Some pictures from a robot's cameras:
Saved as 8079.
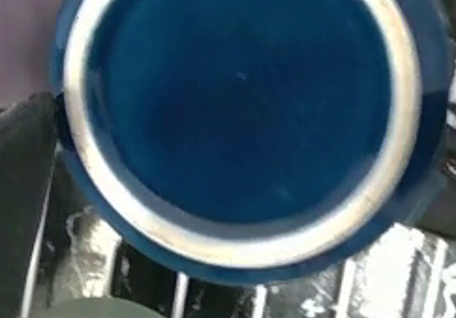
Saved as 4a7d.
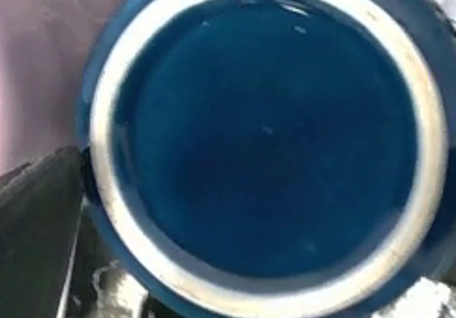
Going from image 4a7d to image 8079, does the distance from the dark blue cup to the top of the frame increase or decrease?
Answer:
decrease
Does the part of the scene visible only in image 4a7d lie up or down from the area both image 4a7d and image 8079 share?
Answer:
up
